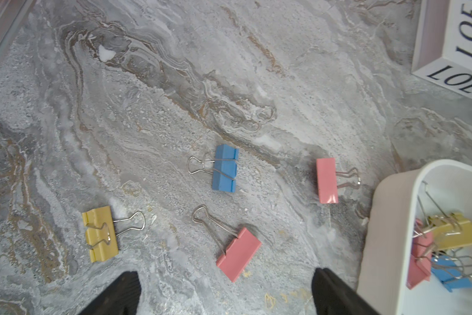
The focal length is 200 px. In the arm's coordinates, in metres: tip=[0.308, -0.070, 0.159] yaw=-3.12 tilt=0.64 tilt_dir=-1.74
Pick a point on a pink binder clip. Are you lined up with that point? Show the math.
Pink binder clip: pixel (236, 257)
Going straight down, the gripper lands at: (208, 228)
Error right in the image ~ 0.029 m
Error up in the image ~ -0.028 m
Image right, in the arm's axes = (cos(yaw), sin(yaw)) = (cos(-3.12), sin(-3.12)) = (-1.000, -0.022)
Image up, in the arm's axes = (-sin(yaw), cos(yaw)) = (0.022, -1.000)
Move = error right * image right + error up * image up = 0.029 * (-1.000, -0.022) + (-0.028) * (0.022, -1.000) = (-0.030, 0.027) m
Goal = tip + move = (0.308, -0.070) + (-0.030, 0.027) = (0.278, -0.043) m
Distance to move = sqrt((-0.030)**2 + 0.027**2) = 0.040 m
Lined up (within 0.02 m)? 0.040 >= 0.02, so no
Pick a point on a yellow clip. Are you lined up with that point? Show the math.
Yellow clip: pixel (100, 233)
Going straight down, the gripper lands at: (208, 228)
Error right in the image ~ -0.110 m
Error up in the image ~ 0.000 m
Image right, in the arm's axes = (cos(yaw), sin(yaw)) = (cos(-3.12), sin(-3.12)) = (-1.000, -0.022)
Image up, in the arm's axes = (-sin(yaw), cos(yaw)) = (0.022, -1.000)
Move = error right * image right + error up * image up = -0.110 * (-1.000, -0.022) + 0.000 * (0.022, -1.000) = (0.110, 0.002) m
Goal = tip + move = (0.308, -0.070) + (0.110, 0.002) = (0.418, -0.068) m
Distance to move = sqrt(0.110**2 + 0.002**2) = 0.110 m
Lined up (within 0.02 m)? 0.110 >= 0.02, so no
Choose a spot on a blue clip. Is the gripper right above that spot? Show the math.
Blue clip: pixel (452, 282)
Going straight down, the gripper lands at: (208, 228)
Error right in the image ~ 0.302 m
Error up in the image ~ -0.068 m
Image right, in the arm's axes = (cos(yaw), sin(yaw)) = (cos(-3.12), sin(-3.12)) = (-1.000, -0.022)
Image up, in the arm's axes = (-sin(yaw), cos(yaw)) = (0.022, -1.000)
Move = error right * image right + error up * image up = 0.302 * (-1.000, -0.022) + (-0.068) * (0.022, -1.000) = (-0.303, 0.061) m
Goal = tip + move = (0.308, -0.070) + (-0.303, 0.061) = (0.005, -0.009) m
Distance to move = sqrt((-0.303)**2 + 0.061**2) = 0.309 m
Lined up (within 0.02 m)? 0.309 >= 0.02, so no
